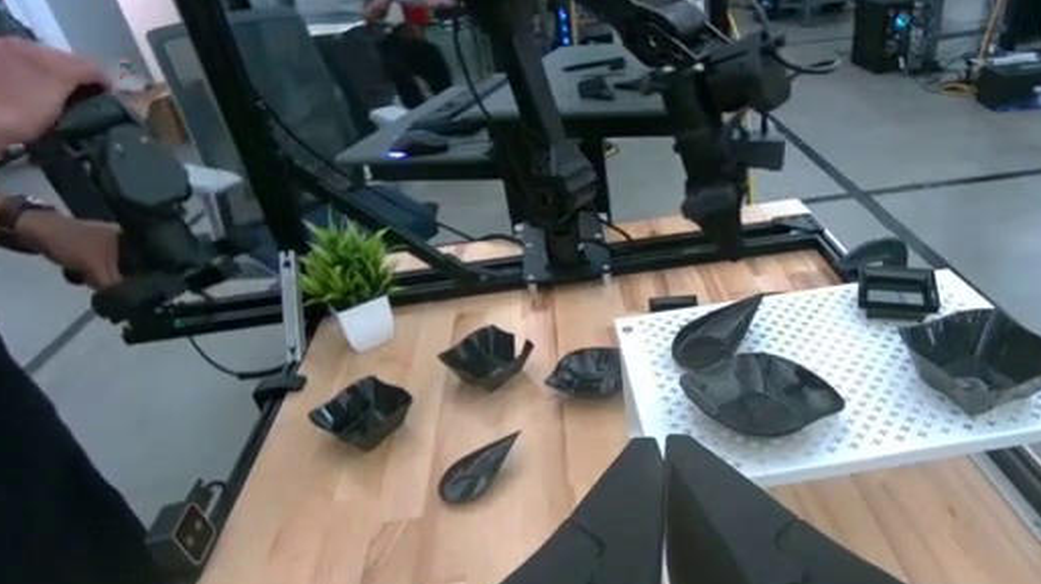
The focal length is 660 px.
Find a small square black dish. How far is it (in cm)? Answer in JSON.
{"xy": [987, 363], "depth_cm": 47.7}
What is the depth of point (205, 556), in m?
0.584
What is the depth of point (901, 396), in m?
0.478
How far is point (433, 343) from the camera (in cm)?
85.2
